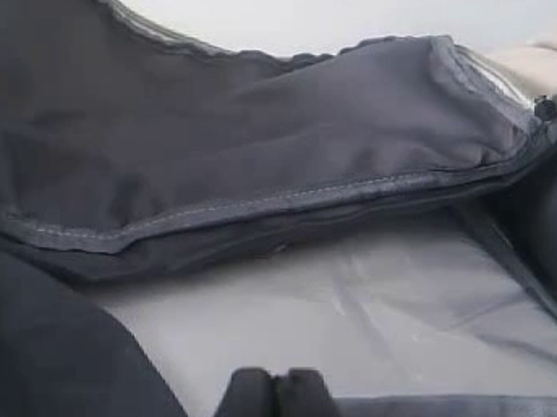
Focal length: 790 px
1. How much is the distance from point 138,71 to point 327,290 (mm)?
197 millimetres
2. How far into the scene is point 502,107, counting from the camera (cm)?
36.7 centimetres
